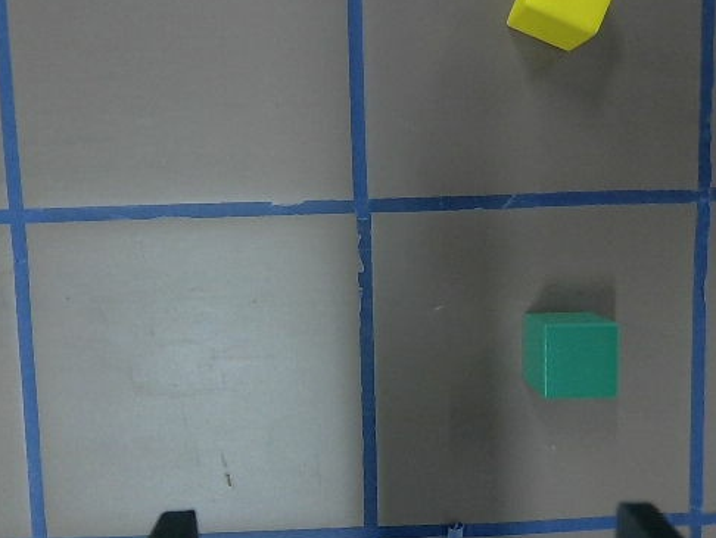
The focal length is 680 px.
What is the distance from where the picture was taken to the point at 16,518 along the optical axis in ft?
1.60

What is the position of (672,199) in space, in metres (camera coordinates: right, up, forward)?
(0.222, 0.049, 0.486)

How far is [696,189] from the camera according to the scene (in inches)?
19.15

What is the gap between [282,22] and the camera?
18.41 inches

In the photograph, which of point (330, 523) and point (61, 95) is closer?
point (61, 95)

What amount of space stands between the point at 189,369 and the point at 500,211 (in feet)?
0.81

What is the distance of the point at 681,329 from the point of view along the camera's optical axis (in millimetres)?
494

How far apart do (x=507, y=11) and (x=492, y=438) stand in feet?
0.99

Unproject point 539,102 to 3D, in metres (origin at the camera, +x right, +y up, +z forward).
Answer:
(0.126, 0.116, 0.478)

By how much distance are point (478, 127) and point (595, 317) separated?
15.4 cm

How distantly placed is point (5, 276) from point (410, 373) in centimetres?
29.3

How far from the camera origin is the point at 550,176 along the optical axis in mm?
482

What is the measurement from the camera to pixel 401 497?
49.6 centimetres

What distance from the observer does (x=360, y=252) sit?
1.580ft

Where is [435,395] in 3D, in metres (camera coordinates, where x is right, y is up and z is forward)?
(0.056, -0.091, 0.491)

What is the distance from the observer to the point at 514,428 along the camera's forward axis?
0.49 m

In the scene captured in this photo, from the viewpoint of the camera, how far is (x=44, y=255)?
0.47 m

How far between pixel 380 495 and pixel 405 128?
26.4 centimetres

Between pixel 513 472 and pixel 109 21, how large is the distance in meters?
0.42
